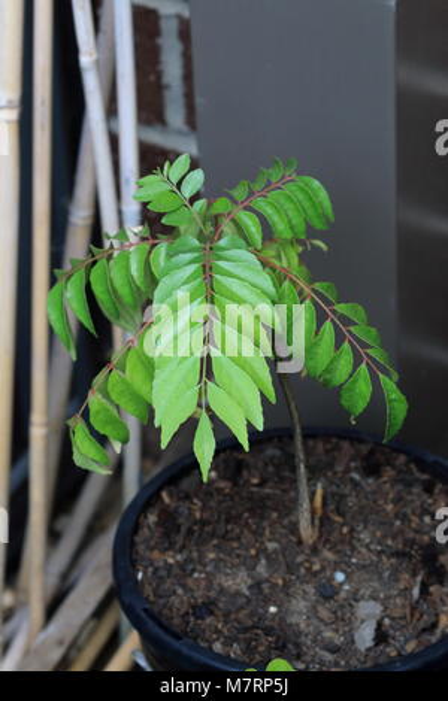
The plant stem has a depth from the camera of nine hundred eighty-one millimetres.
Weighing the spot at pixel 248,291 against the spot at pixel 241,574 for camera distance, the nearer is the spot at pixel 248,291.
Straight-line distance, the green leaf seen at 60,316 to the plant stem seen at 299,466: one hundred ninety-six millimetres.
